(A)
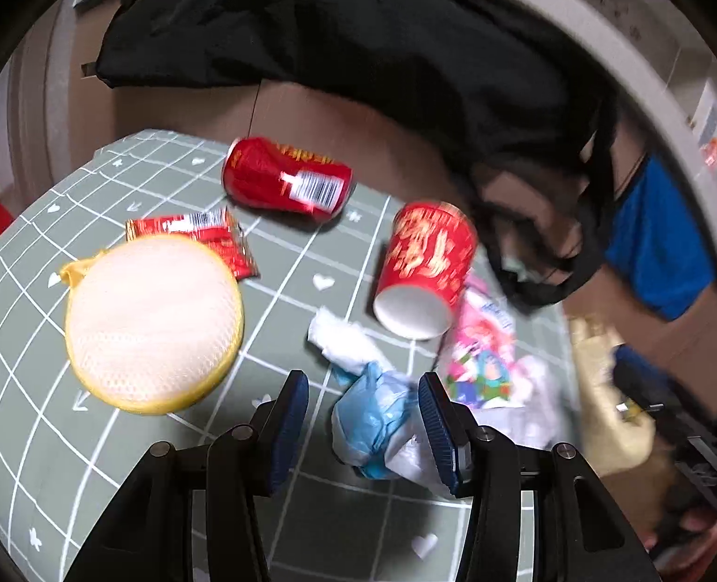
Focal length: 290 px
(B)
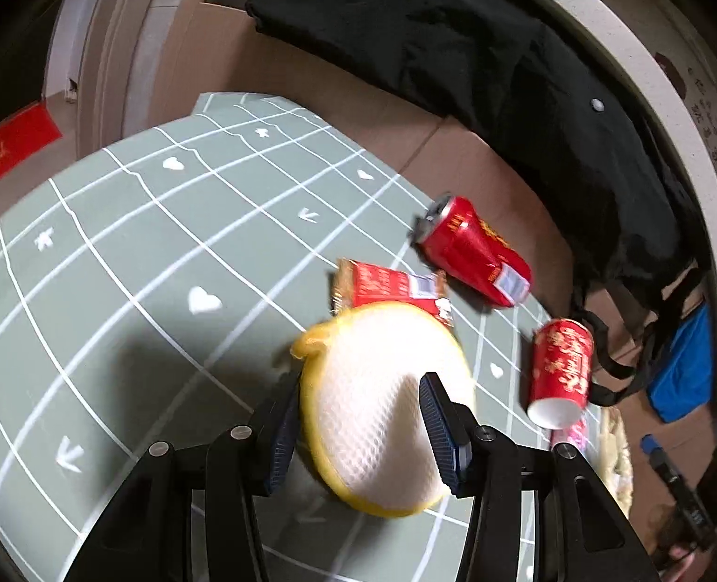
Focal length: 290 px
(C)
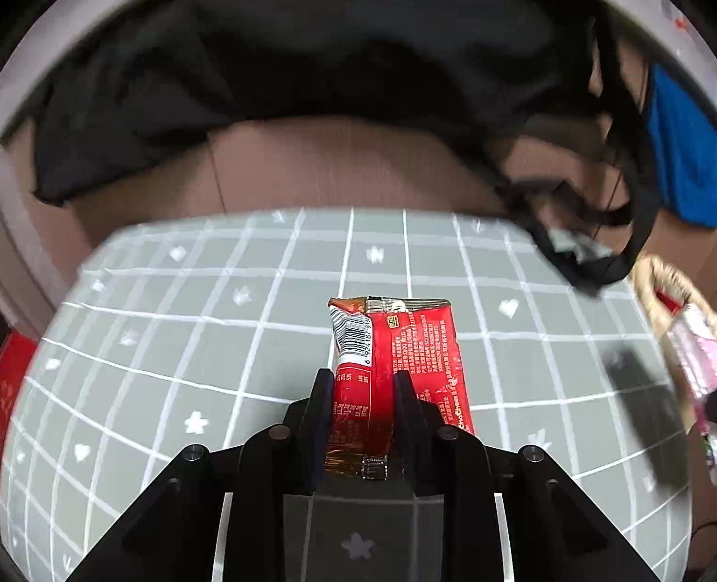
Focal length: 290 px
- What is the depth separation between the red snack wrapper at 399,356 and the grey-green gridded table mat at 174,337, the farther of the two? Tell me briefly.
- Roughly 4.1 cm farther from the camera.
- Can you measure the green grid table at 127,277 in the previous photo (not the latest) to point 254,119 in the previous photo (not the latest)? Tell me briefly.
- Approximately 20.3 cm.
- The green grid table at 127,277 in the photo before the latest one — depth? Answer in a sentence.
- I'd say 10.2 cm.
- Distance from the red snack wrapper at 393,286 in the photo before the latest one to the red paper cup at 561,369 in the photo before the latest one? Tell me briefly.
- ~16.0 cm
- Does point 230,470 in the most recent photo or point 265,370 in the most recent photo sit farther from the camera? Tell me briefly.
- point 265,370 in the most recent photo
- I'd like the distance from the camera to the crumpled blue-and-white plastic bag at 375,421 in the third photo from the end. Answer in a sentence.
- It's 11.3 cm away.
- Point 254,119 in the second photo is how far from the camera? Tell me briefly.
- 22.8 cm, roughly.
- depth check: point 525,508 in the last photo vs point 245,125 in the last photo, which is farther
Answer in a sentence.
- It's point 245,125 in the last photo.
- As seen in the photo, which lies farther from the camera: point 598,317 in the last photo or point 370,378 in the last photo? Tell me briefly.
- Point 598,317 in the last photo, I'd say.
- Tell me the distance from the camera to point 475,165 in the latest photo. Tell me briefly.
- 21.1 cm or so.
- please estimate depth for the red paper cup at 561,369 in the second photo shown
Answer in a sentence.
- It's 18.3 cm away.
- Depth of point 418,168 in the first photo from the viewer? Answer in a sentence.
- Point 418,168 in the first photo sits about 29.4 cm away.
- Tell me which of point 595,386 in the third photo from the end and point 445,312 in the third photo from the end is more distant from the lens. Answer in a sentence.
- Point 595,386 in the third photo from the end is farther.
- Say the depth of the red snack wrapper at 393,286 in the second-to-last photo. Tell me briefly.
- About 16.4 cm from the camera.
